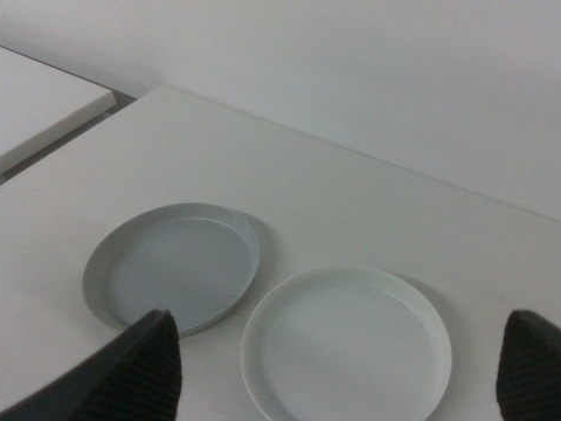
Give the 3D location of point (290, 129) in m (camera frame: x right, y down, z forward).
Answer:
(0.015, -0.120, 0.778)

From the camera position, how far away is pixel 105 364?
9.2cm

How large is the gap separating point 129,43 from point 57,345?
1.765 feet

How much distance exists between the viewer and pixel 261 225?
0.63 meters

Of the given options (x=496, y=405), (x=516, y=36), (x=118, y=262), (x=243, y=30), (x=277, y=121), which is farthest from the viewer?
(x=277, y=121)

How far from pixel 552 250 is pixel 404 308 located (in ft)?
0.61

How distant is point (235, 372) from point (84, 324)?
0.547 feet

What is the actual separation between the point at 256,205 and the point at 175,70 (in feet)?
1.04

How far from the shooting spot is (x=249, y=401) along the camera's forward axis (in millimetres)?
460

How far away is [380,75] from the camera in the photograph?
0.62 m

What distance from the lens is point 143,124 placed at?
815 millimetres

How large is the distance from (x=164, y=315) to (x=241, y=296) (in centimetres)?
42.6

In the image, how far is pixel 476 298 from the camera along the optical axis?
1.729ft

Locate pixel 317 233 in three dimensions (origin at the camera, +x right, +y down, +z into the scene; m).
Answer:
(0.043, 0.027, 0.614)

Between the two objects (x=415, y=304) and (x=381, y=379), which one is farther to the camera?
(x=415, y=304)

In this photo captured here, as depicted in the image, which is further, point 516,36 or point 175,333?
point 516,36

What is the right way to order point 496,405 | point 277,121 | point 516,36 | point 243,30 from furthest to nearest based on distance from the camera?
point 277,121 → point 243,30 → point 516,36 → point 496,405

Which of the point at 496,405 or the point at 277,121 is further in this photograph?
the point at 277,121

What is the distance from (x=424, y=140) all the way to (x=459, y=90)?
0.272ft

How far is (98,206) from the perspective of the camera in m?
0.67

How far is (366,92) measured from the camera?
64.9 cm

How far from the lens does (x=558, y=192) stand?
0.58m

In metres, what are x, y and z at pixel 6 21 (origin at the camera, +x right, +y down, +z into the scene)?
(-0.538, -0.371, 1.068)
